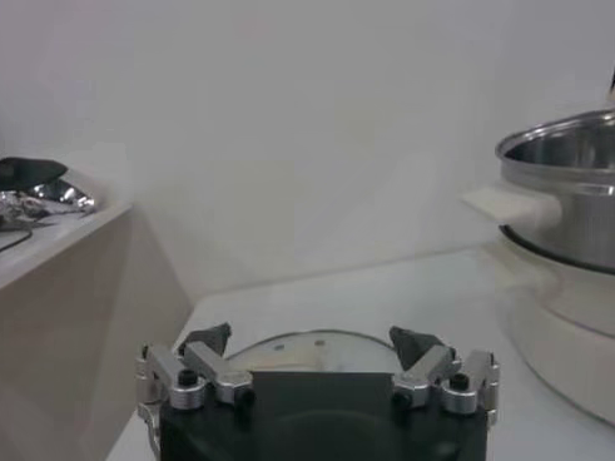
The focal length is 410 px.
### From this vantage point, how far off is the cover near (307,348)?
It's about 53.1 centimetres away.

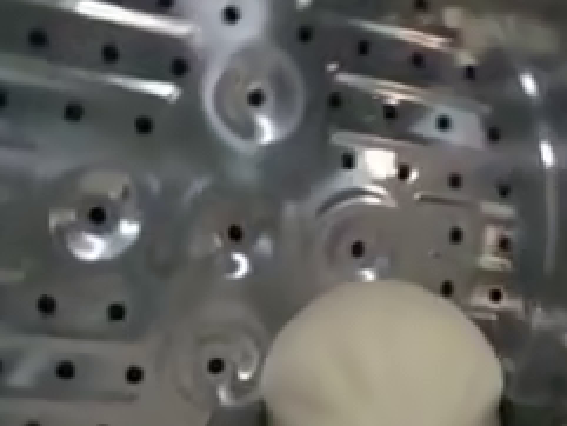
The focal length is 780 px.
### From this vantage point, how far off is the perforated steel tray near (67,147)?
It's about 28.2 centimetres away.

